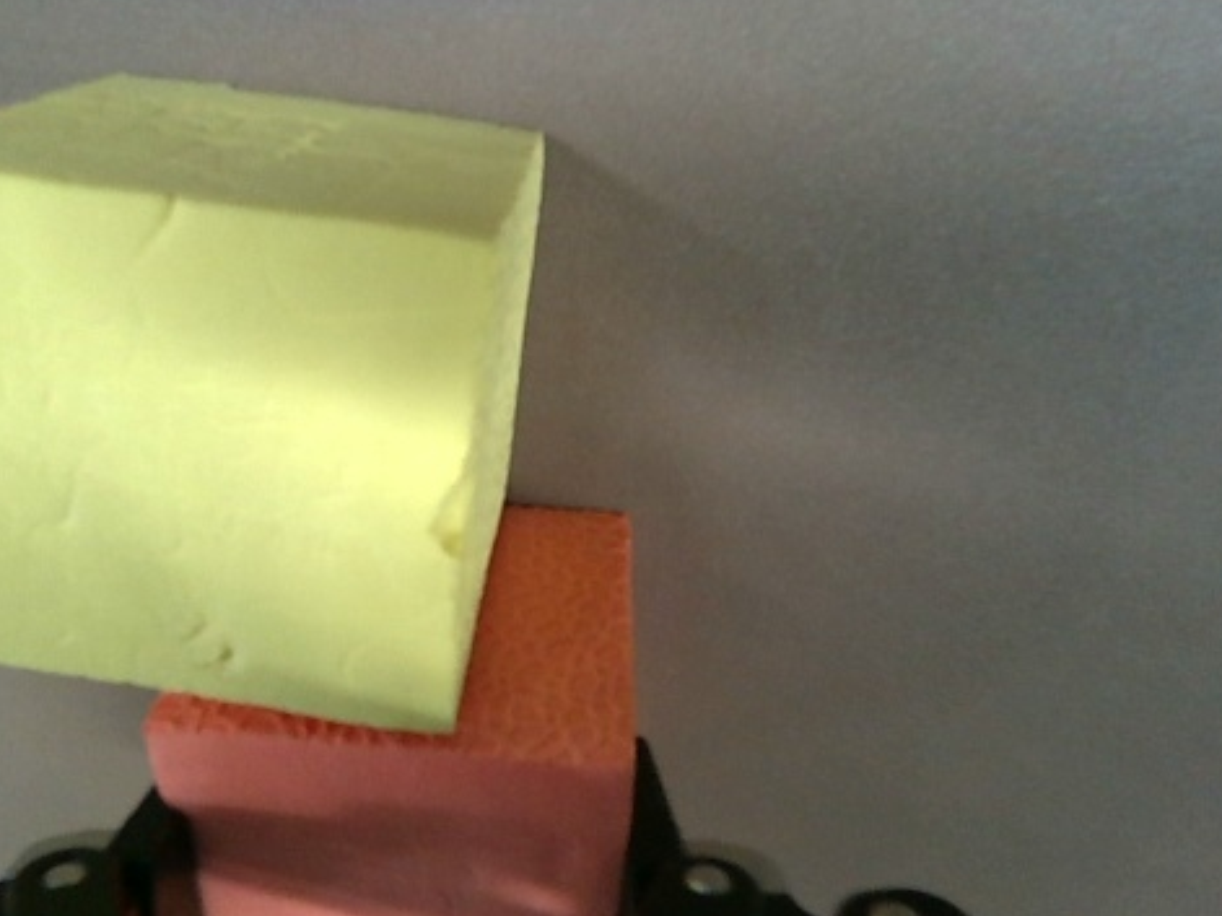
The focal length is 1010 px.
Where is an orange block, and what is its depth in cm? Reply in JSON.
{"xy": [421, 810], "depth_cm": 11.7}
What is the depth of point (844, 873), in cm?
19.2
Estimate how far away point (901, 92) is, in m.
0.132
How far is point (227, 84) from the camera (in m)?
0.143
